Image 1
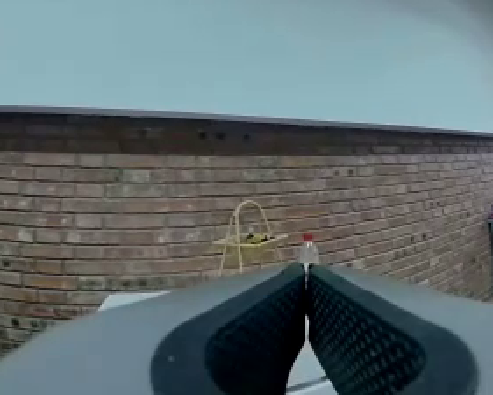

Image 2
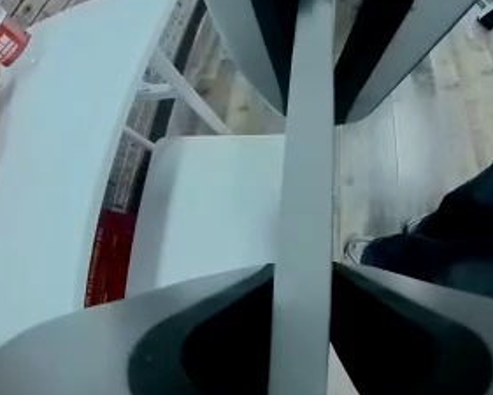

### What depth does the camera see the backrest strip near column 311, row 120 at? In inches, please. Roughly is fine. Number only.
4

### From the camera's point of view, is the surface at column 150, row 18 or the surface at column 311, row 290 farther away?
surface at column 150, row 18

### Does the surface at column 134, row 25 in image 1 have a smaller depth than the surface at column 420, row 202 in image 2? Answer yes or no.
No

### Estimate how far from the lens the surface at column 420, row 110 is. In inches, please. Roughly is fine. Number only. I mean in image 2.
32

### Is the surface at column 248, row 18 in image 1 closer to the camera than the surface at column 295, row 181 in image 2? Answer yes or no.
No

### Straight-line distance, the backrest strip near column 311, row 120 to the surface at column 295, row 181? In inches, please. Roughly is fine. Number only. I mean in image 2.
1

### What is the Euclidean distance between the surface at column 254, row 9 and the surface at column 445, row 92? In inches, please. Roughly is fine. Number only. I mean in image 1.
51

